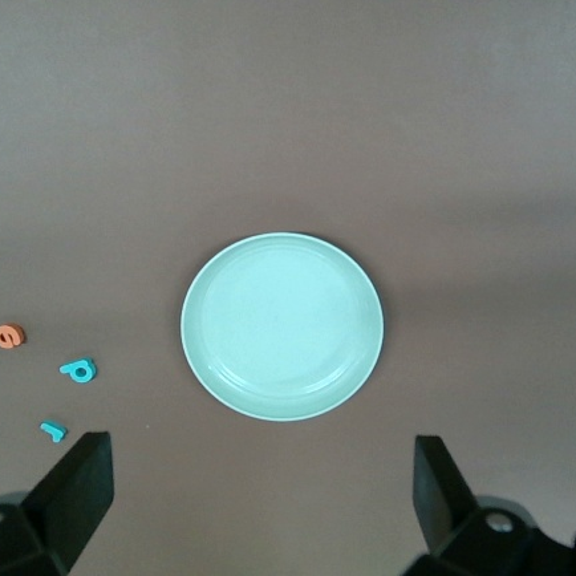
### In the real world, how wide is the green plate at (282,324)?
About 20.0 centimetres.

